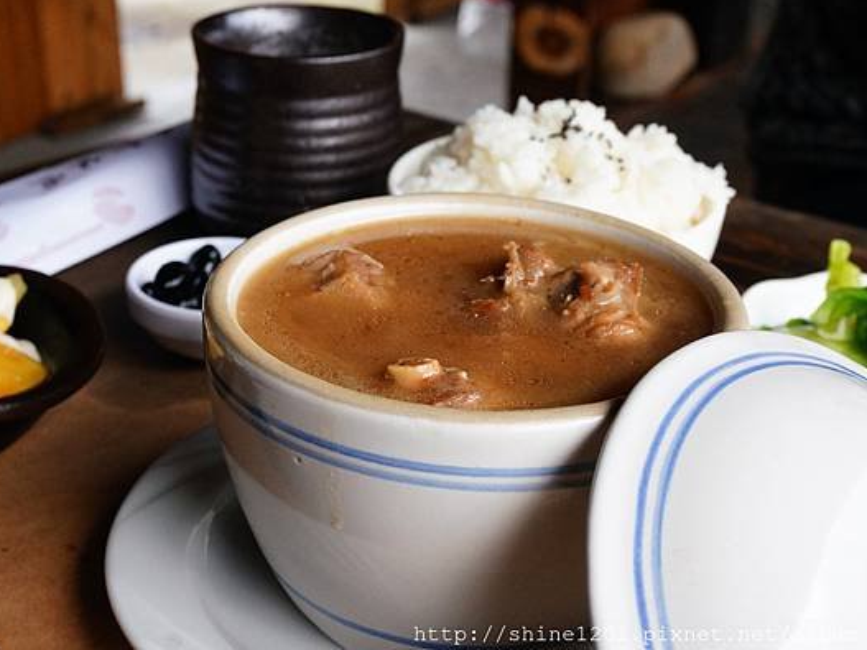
How wide does the hand have to open to take the dark brown ceramic cup at (292, 111)? Tell me briefly. The dark brown ceramic cup at (292, 111): about 9.0cm.
Actual length of the white rice bowl at (581, 167), please. Tell me briefly. 11.6cm.
what depth is the dark brown ceramic cup at (292, 111) at
Tell me briefly. 62.9cm, roughly.
